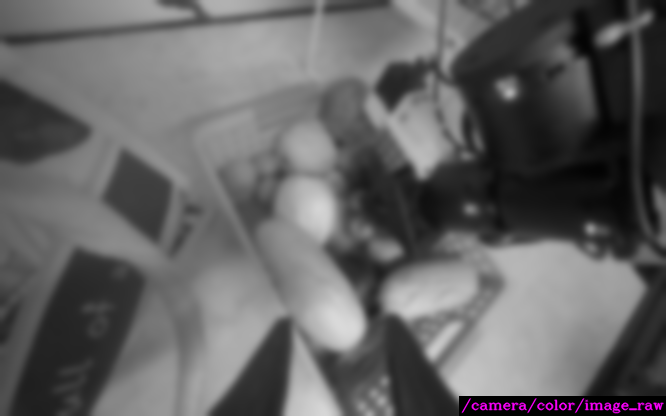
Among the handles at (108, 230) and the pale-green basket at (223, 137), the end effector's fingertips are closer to the handles.
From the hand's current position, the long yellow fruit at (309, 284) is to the left.
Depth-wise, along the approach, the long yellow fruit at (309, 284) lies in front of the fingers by 2.8 in.
